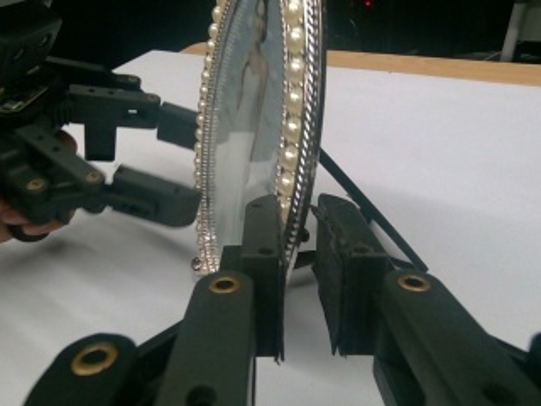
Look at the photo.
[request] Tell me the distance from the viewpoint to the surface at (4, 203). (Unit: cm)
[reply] 17.7 centimeters.
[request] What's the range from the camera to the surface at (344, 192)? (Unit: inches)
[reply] 10.5 inches.
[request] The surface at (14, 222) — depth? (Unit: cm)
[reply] 20.8 centimeters.
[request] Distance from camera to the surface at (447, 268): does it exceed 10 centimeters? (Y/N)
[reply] Y.
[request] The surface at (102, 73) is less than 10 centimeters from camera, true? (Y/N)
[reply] N.
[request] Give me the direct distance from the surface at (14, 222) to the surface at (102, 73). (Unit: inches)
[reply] 3.9 inches.
